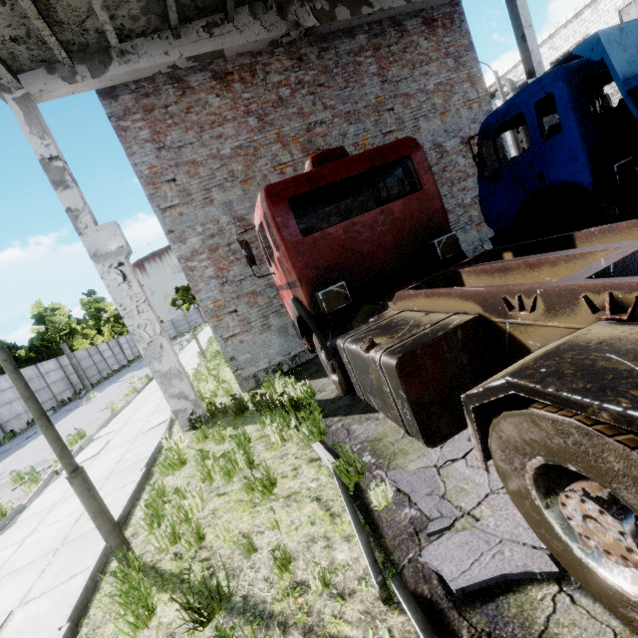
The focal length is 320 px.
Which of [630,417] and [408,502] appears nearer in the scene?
[630,417]

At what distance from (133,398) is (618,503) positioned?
16527 millimetres

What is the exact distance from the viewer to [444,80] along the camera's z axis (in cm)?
959

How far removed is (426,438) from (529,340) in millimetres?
1050

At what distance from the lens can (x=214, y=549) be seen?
3.38 meters

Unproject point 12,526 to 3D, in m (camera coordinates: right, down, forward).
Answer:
(-5.94, 4.03, 6.18)

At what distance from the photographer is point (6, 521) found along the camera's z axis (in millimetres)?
6281

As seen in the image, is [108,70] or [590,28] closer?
[108,70]

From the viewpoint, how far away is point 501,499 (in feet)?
8.54

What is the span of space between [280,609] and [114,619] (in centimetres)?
185

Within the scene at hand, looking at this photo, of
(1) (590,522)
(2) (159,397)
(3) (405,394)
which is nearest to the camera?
(1) (590,522)

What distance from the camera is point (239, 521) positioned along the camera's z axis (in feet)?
12.0

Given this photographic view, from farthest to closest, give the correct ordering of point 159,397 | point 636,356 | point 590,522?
point 159,397
point 590,522
point 636,356

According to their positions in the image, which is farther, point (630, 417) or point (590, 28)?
point (590, 28)

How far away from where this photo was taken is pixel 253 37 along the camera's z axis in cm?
739

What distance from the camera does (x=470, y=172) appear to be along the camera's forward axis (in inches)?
394

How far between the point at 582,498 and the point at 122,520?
5509 millimetres

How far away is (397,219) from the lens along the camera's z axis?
517 centimetres

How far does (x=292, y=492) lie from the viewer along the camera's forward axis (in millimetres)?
3752

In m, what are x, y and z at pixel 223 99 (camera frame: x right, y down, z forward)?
(-2.39, -5.51, 7.99)

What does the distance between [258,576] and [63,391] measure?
31204 mm

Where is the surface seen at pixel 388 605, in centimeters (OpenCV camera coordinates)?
(48, 198, 220)

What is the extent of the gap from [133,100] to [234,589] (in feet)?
31.3
